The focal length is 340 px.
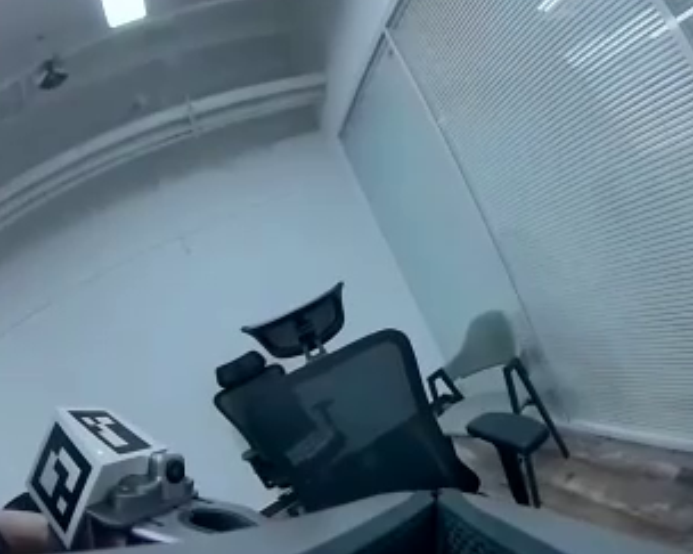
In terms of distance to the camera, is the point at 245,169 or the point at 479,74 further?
the point at 245,169

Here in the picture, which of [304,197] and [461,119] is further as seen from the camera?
[304,197]

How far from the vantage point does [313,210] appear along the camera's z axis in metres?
2.77

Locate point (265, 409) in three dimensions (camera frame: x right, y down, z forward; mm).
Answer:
(-247, 375, 980)

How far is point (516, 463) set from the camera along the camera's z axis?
63.1 centimetres

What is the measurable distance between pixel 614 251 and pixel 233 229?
2.50 metres

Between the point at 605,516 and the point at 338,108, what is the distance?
2.94 metres

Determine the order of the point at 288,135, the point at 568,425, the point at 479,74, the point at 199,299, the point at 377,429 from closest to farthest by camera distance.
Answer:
the point at 377,429 < the point at 479,74 < the point at 568,425 < the point at 199,299 < the point at 288,135

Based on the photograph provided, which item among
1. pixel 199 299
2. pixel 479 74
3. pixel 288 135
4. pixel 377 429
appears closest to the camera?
pixel 377 429

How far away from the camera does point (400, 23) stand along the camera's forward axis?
5.330 feet

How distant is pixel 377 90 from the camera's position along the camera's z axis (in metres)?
2.04

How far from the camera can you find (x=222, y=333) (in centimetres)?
254.2

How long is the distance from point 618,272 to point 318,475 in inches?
48.01

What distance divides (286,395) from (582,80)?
1.36 metres

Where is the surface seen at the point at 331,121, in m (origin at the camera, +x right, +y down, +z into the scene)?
(-0.154, -1.245, 2.772)

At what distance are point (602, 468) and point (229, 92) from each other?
3.18 meters

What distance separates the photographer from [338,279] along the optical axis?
8.712 ft

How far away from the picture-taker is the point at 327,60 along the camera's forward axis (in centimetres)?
246.5

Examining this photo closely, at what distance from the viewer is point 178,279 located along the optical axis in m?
2.61

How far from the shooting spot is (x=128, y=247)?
2643 mm

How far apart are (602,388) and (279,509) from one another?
2336 millimetres

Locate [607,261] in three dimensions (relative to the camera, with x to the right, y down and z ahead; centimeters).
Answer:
(93.0, -8.6, 101.7)

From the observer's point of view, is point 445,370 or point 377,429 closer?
point 377,429
